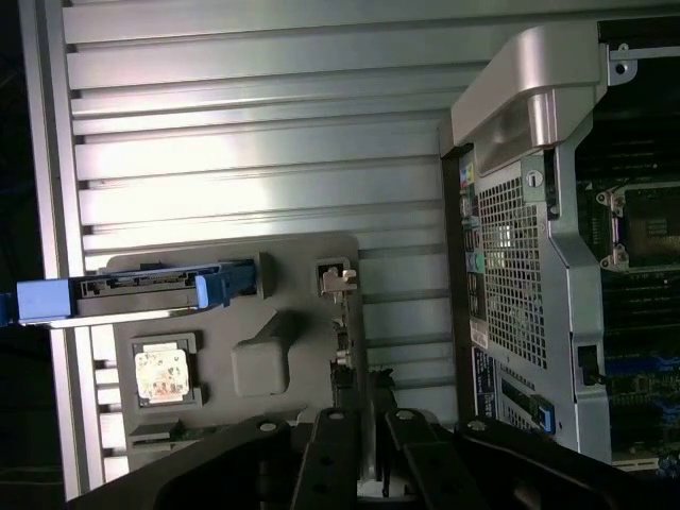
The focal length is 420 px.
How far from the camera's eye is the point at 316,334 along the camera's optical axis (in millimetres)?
367

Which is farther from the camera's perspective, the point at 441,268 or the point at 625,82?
the point at 441,268

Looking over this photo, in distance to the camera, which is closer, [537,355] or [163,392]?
[537,355]

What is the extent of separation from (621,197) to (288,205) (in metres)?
0.282

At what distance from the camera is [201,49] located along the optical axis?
366 mm

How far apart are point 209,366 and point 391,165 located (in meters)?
0.238

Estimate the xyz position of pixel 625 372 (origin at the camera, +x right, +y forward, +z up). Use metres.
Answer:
(0.247, 0.356, -0.097)

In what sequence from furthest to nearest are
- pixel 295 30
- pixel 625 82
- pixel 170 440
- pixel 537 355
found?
pixel 295 30, pixel 170 440, pixel 537 355, pixel 625 82

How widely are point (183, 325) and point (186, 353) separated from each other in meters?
0.026

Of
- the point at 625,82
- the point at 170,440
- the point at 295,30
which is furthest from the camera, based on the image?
the point at 295,30

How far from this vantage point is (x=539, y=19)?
1.191 ft

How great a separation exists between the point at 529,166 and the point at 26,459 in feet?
5.235

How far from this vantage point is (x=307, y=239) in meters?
0.367

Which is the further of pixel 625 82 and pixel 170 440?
pixel 170 440

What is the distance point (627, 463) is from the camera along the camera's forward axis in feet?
1.141

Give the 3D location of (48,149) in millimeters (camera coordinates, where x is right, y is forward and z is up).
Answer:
(-260, 371, 99)

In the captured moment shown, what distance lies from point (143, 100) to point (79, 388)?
0.265 metres

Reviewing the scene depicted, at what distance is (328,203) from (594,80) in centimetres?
21.8

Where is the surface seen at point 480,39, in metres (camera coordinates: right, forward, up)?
(0.124, 0.364, 0.193)

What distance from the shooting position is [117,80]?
1.204ft

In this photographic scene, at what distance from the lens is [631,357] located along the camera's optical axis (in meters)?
0.356

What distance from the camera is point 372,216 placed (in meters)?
0.370

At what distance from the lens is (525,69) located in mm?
206
